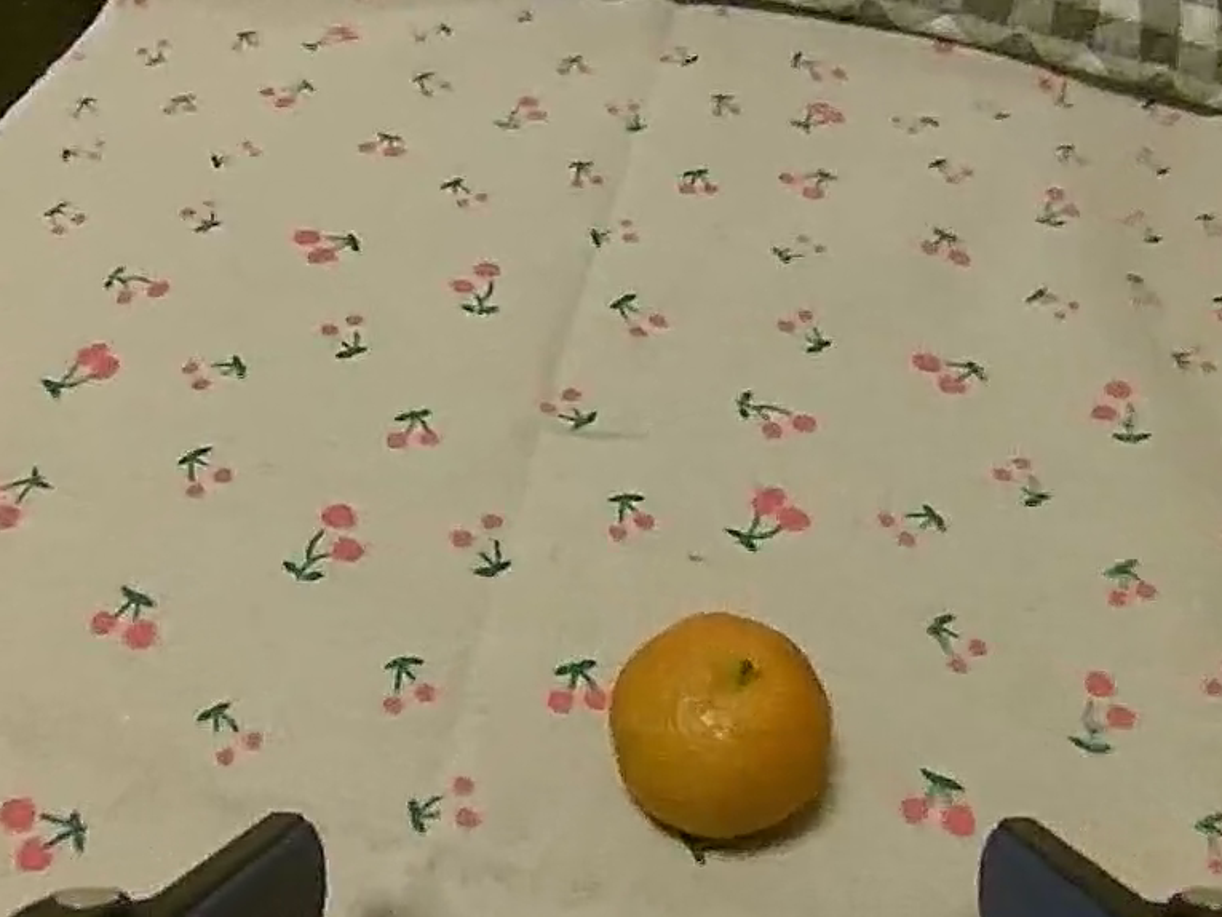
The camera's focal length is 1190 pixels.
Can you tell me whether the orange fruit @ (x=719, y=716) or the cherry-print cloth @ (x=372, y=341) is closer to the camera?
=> orange fruit
